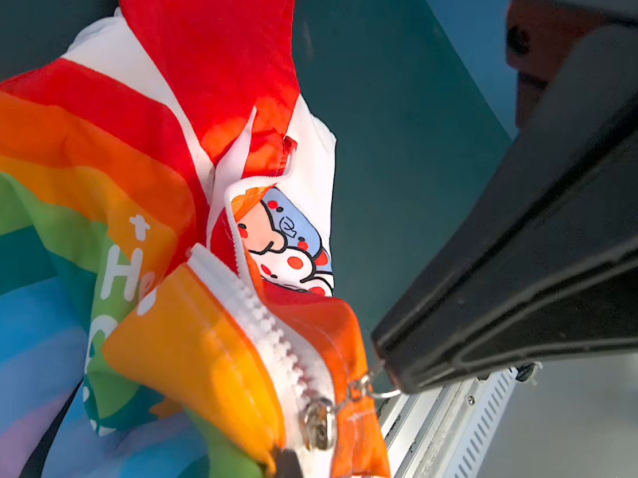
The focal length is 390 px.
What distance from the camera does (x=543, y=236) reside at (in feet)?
0.28

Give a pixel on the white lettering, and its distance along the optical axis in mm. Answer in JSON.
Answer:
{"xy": [110, 275], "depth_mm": 207}

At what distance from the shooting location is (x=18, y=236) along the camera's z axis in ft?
0.68

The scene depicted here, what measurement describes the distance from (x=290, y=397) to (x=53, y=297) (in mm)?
193

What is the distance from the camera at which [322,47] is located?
0.46 m

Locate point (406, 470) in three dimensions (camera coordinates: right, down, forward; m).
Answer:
(0.081, 0.208, 0.382)

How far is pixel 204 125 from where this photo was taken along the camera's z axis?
0.946 ft

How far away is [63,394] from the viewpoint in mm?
215

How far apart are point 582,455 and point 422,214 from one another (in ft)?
1.25

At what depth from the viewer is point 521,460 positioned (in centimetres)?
48.7

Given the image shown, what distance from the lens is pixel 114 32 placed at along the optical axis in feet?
0.81

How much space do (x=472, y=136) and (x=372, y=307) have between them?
335 millimetres

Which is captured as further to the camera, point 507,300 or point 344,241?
point 344,241

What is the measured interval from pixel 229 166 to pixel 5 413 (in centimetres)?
20.7

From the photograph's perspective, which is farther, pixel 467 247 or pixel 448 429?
pixel 448 429

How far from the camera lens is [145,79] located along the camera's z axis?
0.25m

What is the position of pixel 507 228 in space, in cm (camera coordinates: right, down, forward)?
(3.8, -0.2, 8.7)

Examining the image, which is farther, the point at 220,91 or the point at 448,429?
the point at 448,429
